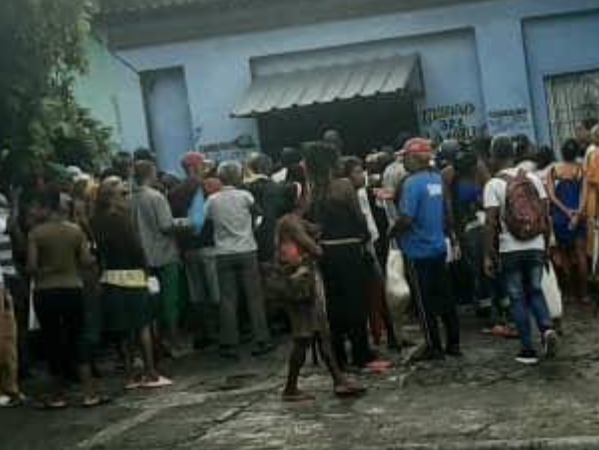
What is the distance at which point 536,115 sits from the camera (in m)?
16.4

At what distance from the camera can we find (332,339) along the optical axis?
33.3 feet

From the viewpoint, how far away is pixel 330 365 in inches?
366

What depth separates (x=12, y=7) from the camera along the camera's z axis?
35.6 ft

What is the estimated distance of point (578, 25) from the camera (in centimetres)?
1621

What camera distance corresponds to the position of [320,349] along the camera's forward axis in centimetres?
937

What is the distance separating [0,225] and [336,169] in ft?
7.61

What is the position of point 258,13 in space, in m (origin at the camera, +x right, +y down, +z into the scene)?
(-0.45, -2.53, 16.90)

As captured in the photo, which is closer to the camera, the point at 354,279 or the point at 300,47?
the point at 354,279

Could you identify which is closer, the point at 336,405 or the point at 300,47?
the point at 336,405

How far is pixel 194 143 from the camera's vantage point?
57.1 feet

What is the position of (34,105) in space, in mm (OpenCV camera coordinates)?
(-1995, -921, 11248)

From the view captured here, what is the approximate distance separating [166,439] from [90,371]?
2040 millimetres

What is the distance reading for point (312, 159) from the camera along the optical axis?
9.69m

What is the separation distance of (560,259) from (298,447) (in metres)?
4.12

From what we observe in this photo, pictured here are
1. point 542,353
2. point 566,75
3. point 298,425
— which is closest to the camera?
point 298,425

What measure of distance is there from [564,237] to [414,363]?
1.48 m

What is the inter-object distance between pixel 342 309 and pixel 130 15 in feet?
26.4

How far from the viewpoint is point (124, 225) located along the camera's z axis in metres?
10.5

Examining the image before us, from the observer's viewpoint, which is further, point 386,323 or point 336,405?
point 386,323

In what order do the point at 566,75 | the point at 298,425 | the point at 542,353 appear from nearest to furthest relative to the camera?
the point at 298,425, the point at 542,353, the point at 566,75

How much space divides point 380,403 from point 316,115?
8.34 metres

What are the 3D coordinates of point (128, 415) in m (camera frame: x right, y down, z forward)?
(-1.11, 1.26, 9.47)
